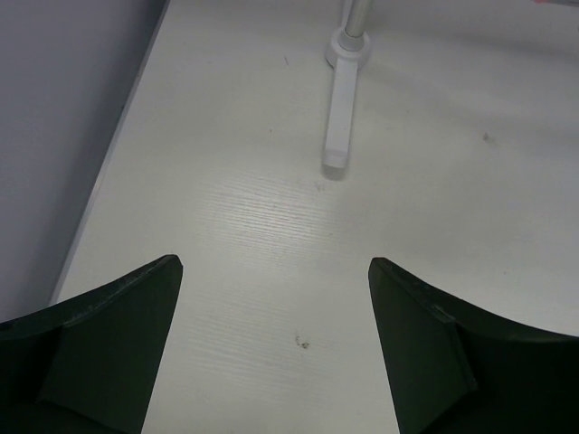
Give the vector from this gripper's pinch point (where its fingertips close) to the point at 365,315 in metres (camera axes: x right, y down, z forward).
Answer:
(0.094, 0.087, 0.248)

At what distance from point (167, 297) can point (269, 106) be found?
0.388 metres

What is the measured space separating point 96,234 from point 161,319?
35.0 centimetres

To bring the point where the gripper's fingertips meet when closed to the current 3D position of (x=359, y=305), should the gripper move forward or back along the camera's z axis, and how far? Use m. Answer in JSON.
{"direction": "forward", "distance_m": 0.251}

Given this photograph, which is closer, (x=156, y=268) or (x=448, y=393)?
(x=448, y=393)

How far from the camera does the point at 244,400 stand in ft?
1.223

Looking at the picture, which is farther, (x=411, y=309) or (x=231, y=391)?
(x=231, y=391)

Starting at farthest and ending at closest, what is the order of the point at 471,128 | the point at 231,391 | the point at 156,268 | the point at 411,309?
the point at 471,128
the point at 231,391
the point at 156,268
the point at 411,309

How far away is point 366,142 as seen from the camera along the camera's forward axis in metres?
0.459

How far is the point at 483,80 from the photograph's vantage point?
19.19 inches

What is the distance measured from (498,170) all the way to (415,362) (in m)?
0.435

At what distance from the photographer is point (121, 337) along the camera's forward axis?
0.321 ft

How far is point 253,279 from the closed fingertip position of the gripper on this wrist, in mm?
266

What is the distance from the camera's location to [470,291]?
403 millimetres

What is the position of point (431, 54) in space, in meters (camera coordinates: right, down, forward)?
(0.208, -0.240, 0.500)

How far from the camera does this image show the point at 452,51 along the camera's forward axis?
19.73 inches

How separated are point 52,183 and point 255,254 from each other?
0.250 meters

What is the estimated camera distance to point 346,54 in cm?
46.6

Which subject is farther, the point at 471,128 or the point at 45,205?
the point at 471,128

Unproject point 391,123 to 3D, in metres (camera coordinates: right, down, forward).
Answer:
(0.139, -0.132, 0.467)

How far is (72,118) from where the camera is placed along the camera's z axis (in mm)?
421

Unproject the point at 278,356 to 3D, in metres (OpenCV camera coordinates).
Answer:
(-0.009, 0.146, 0.385)

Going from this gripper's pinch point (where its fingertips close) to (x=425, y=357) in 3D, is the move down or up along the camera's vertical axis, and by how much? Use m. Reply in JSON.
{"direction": "down", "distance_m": 0.018}

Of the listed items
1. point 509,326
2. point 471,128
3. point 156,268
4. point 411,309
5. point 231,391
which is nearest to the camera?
point 509,326

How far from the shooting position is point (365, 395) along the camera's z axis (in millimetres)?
374

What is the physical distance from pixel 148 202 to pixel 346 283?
0.258 m

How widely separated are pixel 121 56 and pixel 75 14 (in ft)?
0.320
